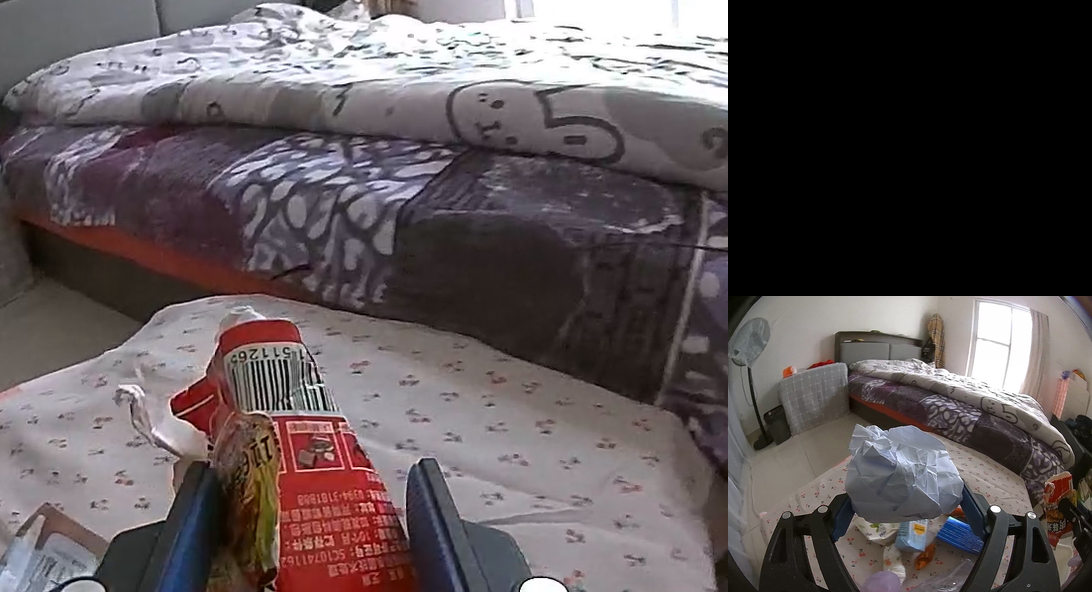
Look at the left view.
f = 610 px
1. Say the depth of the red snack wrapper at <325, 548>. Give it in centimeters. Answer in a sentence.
In camera coordinates, the red snack wrapper at <325, 548> has a depth of 10.0 cm.
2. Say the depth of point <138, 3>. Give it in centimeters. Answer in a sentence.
In camera coordinates, point <138, 3> has a depth of 177.8 cm.
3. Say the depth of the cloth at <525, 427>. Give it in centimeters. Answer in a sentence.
In camera coordinates, the cloth at <525, 427> has a depth of 40.8 cm.
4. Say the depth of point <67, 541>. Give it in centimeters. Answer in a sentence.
In camera coordinates, point <67, 541> has a depth of 31.1 cm.
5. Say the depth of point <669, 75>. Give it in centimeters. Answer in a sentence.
In camera coordinates, point <669, 75> has a depth of 89.3 cm.
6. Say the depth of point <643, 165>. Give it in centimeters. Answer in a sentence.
In camera coordinates, point <643, 165> has a depth of 54.3 cm.
